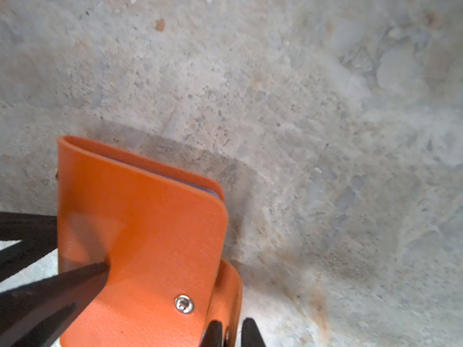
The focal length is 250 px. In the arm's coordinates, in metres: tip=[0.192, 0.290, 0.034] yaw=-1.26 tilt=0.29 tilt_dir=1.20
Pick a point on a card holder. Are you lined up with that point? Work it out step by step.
Card holder: pixel (146, 241)
Going straight down, the gripper lands at: (230, 313)
Gap right in the picture ≈ -0.032 m
Gap up in the picture ≈ 0.030 m
Picture right, in the arm's axes = (cos(yaw), sin(yaw)) = (cos(-1.26), sin(-1.26)) = (0.306, -0.952)
Picture up, in the arm's axes = (-sin(yaw), cos(yaw)) = (0.952, 0.306)
Move = gap right · picture right + gap up · picture up = -0.032 · (0.306, -0.952) + 0.030 · (0.952, 0.306) = (0.019, 0.040) m
Goal = tip + move = (0.192, 0.290) + (0.019, 0.040) = (0.211, 0.330) m
Distance to move = √(0.019² + 0.040²) = 0.044 m
Lined up (within 0.02 m)? 0.044 ≥ 0.02, so no
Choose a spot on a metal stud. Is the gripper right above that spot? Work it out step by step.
Metal stud: pixel (183, 305)
Going straight down, the gripper lands at: (230, 313)
Gap right in the picture ≈ -0.018 m
Gap up in the picture ≈ 0.005 m
Picture right, in the arm's axes = (cos(yaw), sin(yaw)) = (cos(-1.26), sin(-1.26)) = (0.306, -0.952)
Picture up, in the arm's axes = (-sin(yaw), cos(yaw)) = (0.952, 0.306)
Move = gap right · picture right + gap up · picture up = -0.018 · (0.306, -0.952) + 0.005 · (0.952, 0.306) = (-0.001, 0.019) m
Goal = tip + move = (0.192, 0.290) + (-0.001, 0.019) = (0.191, 0.309) m
Distance to move = √((-0.001)² + 0.019²) = 0.019 m
Lined up (within 0.02 m)? 0.019 < 0.02, so yes
